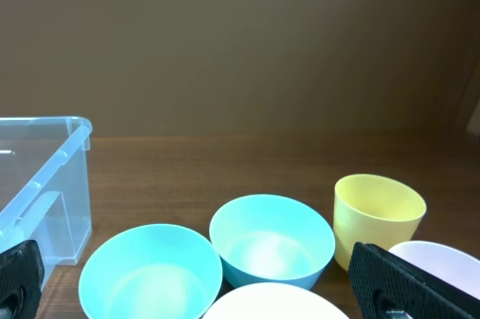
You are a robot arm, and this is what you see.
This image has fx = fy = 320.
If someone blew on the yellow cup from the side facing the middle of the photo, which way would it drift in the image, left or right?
Right
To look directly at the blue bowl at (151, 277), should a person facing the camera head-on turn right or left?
Right
